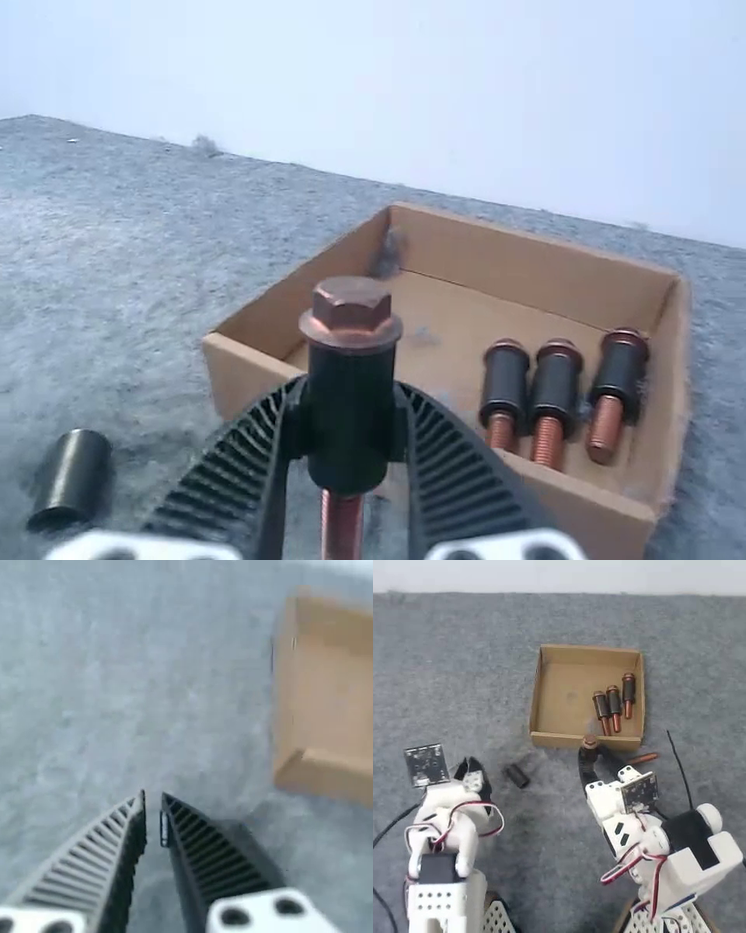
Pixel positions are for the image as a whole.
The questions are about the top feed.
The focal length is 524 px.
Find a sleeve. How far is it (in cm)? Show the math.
Location: (70, 478)
Edge pixels: (61, 529), (87, 429)
Span in pixels = √((87 − 61)² + (529 − 429)²) = 103 px
True span ≈ 3.4 cm
Depth = focal length × true span ÷ span in pixels = 524 × 3.4 ÷ 103 = 17.3 cm
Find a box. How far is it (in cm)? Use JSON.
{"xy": [525, 274], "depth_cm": 27.4}
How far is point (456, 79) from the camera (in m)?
0.383
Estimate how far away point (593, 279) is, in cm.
25.9
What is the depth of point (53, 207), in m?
0.380
